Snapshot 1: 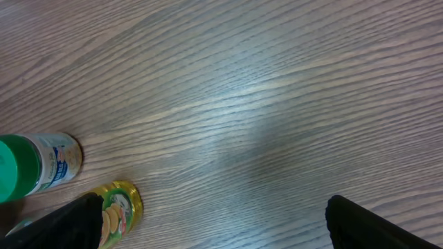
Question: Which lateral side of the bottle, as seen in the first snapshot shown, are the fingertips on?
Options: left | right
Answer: right

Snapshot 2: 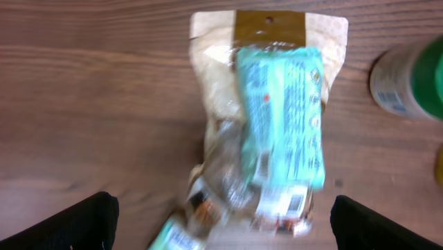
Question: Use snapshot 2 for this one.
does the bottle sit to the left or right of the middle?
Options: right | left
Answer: right

